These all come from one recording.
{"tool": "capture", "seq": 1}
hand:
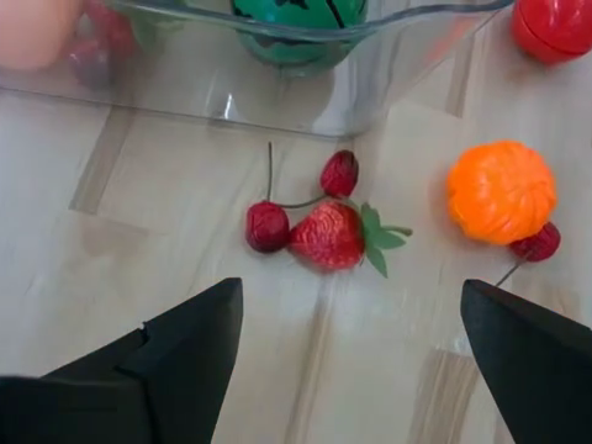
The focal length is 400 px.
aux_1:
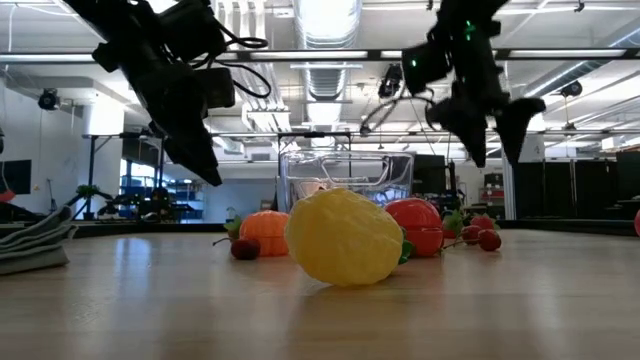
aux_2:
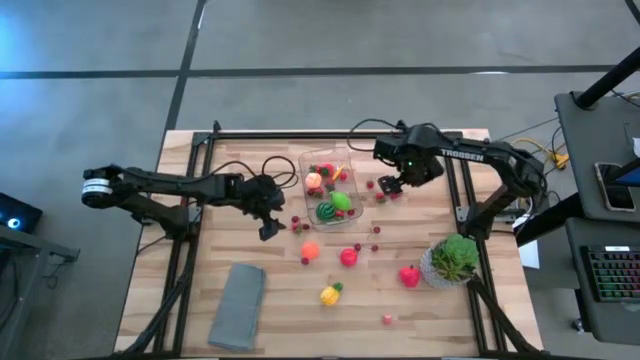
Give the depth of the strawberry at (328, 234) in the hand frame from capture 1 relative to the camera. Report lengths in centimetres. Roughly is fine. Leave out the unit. 17
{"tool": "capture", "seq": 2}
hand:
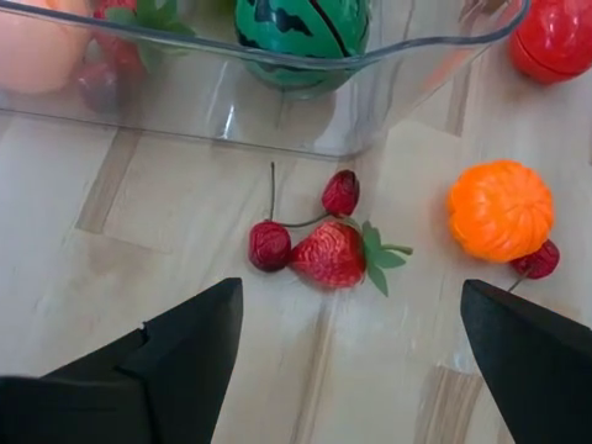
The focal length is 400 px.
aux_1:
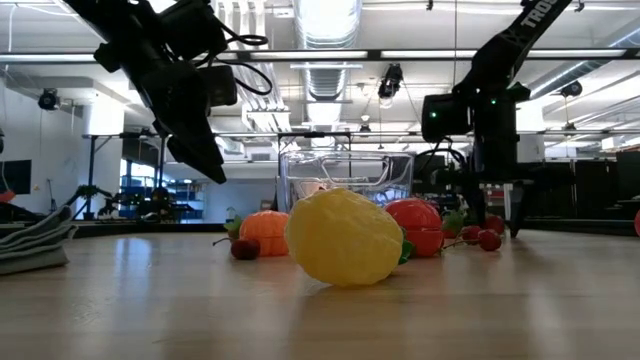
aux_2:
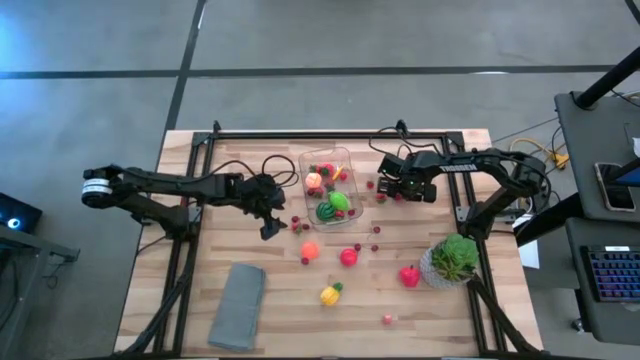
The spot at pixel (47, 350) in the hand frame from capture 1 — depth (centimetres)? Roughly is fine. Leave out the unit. 17
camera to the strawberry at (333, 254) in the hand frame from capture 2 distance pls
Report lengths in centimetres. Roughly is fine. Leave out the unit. 17
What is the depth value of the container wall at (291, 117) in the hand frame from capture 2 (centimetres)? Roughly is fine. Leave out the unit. 21
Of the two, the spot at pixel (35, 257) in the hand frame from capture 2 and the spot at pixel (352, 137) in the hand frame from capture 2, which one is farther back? spot at pixel (352, 137) in the hand frame from capture 2
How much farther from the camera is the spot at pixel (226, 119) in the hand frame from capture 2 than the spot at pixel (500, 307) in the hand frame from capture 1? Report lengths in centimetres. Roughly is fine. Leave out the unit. 12
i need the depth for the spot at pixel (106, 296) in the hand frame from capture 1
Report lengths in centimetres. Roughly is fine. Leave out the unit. 17
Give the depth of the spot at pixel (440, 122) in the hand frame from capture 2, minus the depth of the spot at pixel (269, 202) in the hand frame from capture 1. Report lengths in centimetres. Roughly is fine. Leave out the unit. 4
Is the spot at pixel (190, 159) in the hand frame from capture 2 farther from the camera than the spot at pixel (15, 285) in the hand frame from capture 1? Yes.
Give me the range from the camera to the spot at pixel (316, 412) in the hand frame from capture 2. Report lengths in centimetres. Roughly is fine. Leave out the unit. 18
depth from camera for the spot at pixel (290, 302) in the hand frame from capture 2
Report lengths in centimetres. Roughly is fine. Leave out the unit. 19
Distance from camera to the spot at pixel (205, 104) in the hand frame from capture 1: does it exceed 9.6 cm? Yes.
